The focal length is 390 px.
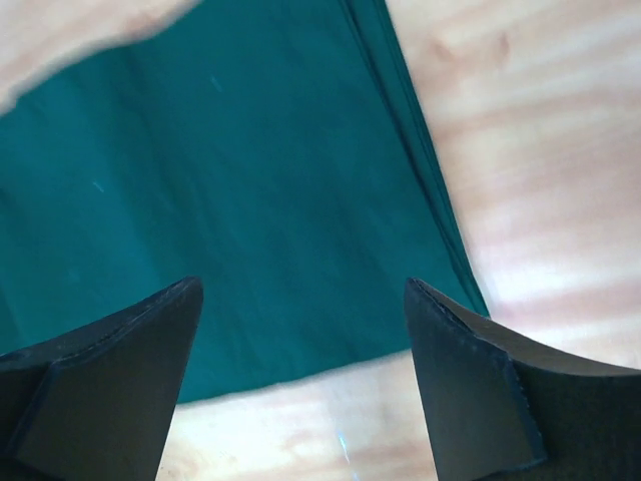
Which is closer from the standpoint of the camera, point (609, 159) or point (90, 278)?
point (609, 159)

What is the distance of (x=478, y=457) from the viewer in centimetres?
8.3

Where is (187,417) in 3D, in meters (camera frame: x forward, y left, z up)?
(0.358, 0.120, -0.166)

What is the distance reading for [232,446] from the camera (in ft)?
1.136

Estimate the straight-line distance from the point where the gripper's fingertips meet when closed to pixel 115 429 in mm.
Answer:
77

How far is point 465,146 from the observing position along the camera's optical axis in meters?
0.258

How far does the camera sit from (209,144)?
0.315m

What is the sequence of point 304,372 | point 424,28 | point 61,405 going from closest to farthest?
point 61,405 → point 424,28 → point 304,372

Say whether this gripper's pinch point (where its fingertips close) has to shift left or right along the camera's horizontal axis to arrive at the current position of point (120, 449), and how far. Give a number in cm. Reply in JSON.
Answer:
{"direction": "left", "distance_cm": 4.0}

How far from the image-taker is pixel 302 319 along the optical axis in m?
0.308

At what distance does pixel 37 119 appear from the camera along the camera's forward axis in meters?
0.326

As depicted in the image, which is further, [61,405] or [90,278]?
[90,278]

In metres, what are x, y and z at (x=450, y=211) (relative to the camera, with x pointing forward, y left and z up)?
(0.265, -0.090, 0.018)

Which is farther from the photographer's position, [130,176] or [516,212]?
[130,176]

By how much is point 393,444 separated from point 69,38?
1.467 ft

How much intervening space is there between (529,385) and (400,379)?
244 millimetres

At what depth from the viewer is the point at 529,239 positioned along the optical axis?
9.93 inches

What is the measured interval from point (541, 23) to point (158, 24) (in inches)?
11.25

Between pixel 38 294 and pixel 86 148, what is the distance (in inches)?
5.44

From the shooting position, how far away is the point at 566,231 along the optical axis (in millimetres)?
245

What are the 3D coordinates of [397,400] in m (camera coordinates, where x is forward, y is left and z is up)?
(0.293, -0.060, -0.123)

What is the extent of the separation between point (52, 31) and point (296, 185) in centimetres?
28.1

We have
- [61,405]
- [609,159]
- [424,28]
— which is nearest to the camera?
[61,405]

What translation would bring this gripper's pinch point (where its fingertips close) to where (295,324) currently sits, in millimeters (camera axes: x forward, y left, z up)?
(162, 11, -49)

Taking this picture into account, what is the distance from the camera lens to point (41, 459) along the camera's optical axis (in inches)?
2.67

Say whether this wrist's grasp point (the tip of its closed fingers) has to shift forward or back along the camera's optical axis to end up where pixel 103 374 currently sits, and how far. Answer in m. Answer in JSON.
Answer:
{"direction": "back", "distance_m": 0.066}

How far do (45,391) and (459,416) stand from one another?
0.087 meters
